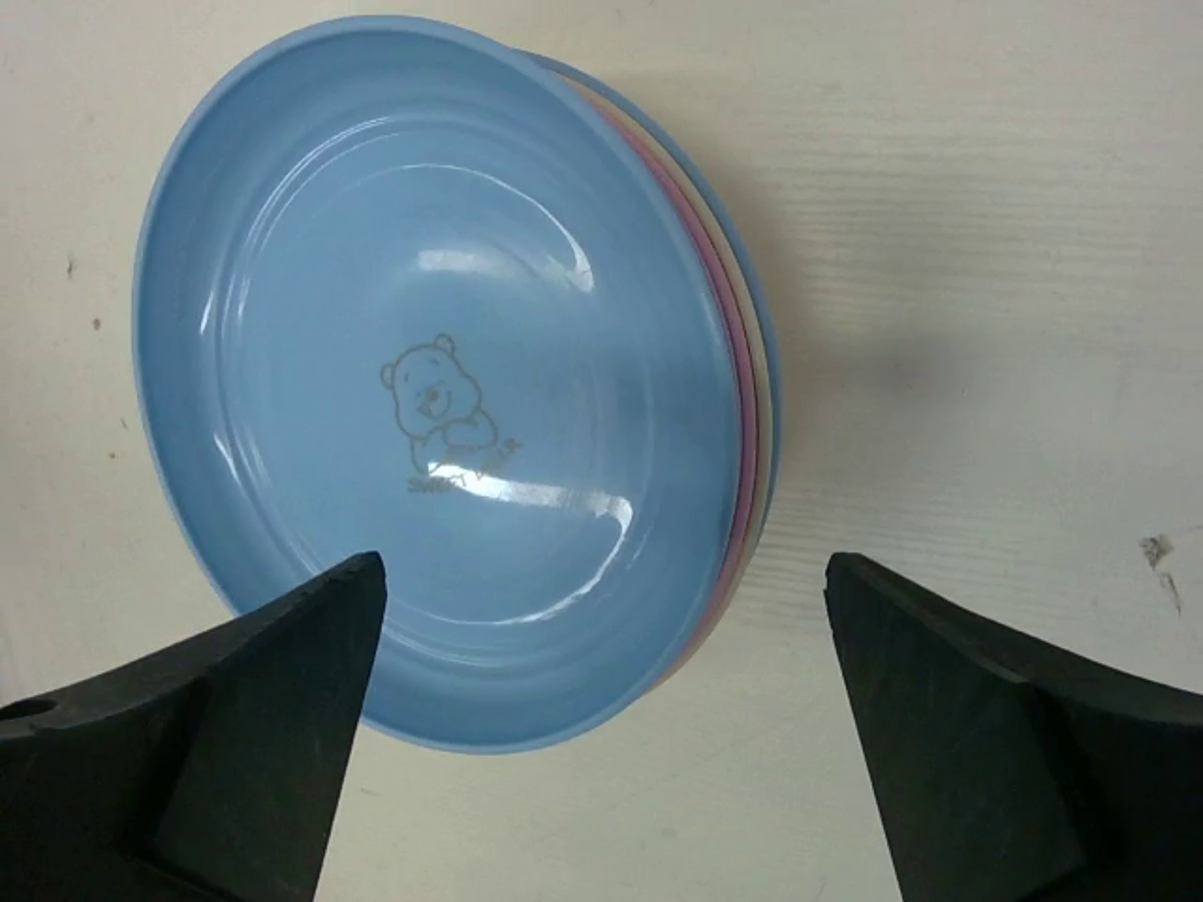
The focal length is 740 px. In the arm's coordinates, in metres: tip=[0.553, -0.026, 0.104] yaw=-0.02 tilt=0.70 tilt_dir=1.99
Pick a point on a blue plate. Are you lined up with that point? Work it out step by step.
Blue plate: pixel (433, 378)
Spot straight below the gripper: (668, 502)
Offset right in the picture ≈ -0.078 m
Offset up in the picture ≈ 0.029 m
Picture right, in the arm's axes = (cos(yaw), sin(yaw)) = (cos(-0.02), sin(-0.02)) = (1.000, -0.020)
Picture up, in the arm's axes = (-sin(yaw), cos(yaw)) = (0.020, 1.000)
Move = offset right * picture right + offset up * picture up = -0.078 * (1.000, -0.020) + 0.029 * (0.020, 1.000) = (-0.077, 0.031) m
New position = tip + move = (0.553, -0.026) + (-0.077, 0.031) = (0.476, 0.005) m
Length of the move = sqrt((-0.077)^2 + 0.031^2) = 0.083 m
Lined up (within 0.02 m)? 0.083 >= 0.02, so no
